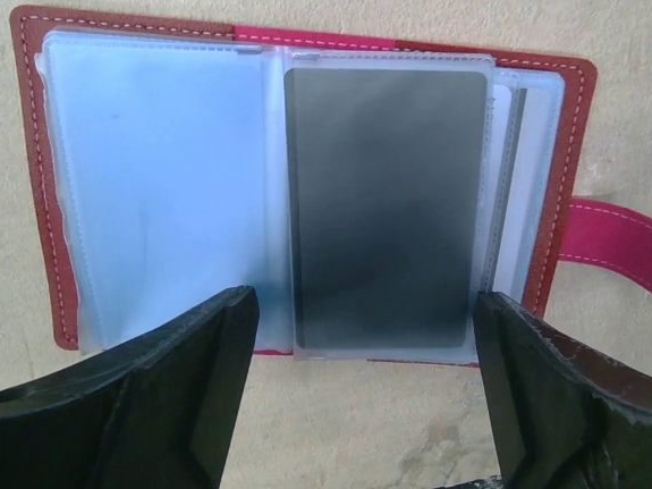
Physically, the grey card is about 8.6 centimeters in length.
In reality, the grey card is 5.3 centimeters wide.
